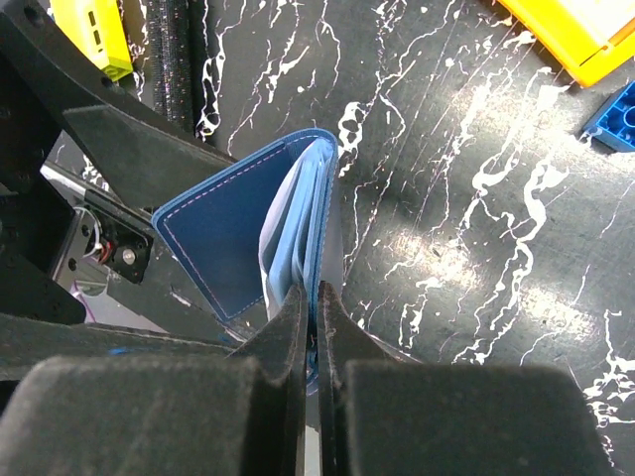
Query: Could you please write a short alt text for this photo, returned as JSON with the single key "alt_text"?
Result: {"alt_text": "A black gripper holding a blue stitched item above a dark surface with white marble-like veins"}
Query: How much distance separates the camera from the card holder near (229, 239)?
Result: About 168mm.
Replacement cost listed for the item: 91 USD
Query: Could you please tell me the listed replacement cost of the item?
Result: 91 USD
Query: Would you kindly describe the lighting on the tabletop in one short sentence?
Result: A soft, bright reflection of light shows on the glossy dark tabletop.
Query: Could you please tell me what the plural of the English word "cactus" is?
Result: The plural of "cactus" is "cacti" or "cactuses".
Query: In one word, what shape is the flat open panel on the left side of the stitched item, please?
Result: Rectangular
